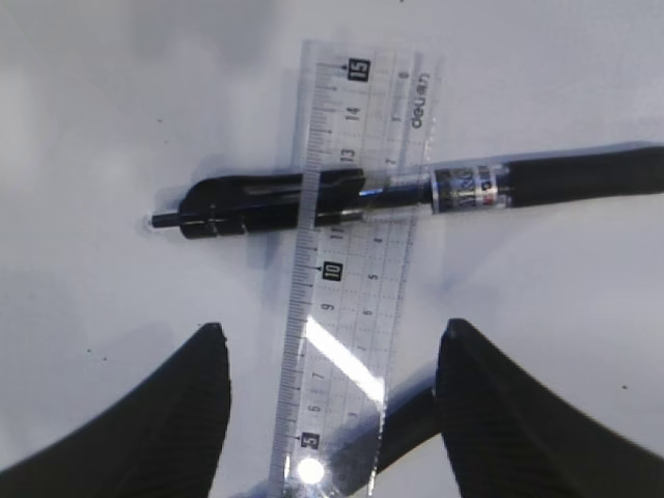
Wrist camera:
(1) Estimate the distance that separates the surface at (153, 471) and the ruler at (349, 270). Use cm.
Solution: 7.0 cm
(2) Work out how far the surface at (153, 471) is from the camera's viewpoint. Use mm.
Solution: 72 mm
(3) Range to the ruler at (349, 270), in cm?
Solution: 13.1 cm
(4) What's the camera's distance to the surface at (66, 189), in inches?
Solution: 5.6 in
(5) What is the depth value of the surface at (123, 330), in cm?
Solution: 15.2 cm
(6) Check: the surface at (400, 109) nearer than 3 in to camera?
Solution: no
